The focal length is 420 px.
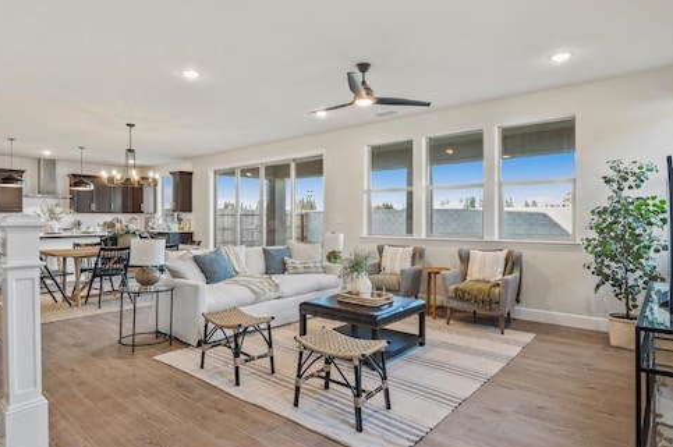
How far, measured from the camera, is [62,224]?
10091 mm

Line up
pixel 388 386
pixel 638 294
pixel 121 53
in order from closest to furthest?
pixel 388 386, pixel 121 53, pixel 638 294

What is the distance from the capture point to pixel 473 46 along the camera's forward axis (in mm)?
3766

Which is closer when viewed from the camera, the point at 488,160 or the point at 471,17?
the point at 471,17

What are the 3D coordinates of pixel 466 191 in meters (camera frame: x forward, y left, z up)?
(5.87, -1.78, 0.44)

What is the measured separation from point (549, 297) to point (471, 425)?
300cm

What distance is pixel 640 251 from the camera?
4.03m

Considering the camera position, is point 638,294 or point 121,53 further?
point 638,294

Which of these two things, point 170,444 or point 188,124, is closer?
point 170,444

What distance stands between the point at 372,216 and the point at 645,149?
11.9 ft

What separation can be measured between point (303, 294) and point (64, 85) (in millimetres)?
3606

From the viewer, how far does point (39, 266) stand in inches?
79.3

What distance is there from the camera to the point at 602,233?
13.8ft

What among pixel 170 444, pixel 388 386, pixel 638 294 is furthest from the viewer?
pixel 638 294

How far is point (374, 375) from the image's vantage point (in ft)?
11.1

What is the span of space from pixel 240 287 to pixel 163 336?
36.7 inches

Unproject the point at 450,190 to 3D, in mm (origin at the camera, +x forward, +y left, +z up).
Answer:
(6023, -1609, 475)

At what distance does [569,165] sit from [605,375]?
257 centimetres

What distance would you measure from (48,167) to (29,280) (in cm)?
988

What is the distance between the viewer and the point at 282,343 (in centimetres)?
420

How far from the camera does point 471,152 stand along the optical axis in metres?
5.85

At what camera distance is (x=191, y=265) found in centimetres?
456

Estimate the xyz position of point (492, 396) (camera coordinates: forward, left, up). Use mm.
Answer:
(3070, -1112, -1234)
